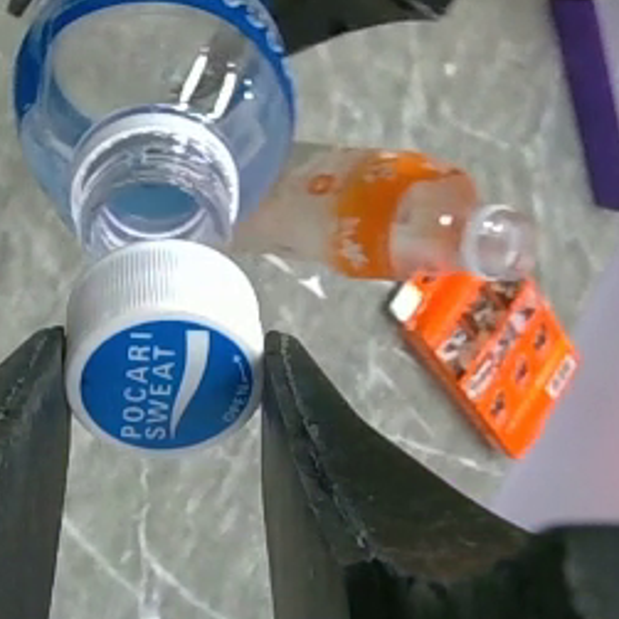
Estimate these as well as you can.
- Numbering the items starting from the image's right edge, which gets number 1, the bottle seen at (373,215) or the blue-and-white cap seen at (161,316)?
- The bottle
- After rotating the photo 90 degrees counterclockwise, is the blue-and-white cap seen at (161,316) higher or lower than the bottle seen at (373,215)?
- Lower
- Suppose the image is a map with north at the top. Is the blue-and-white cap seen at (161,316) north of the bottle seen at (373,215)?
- No
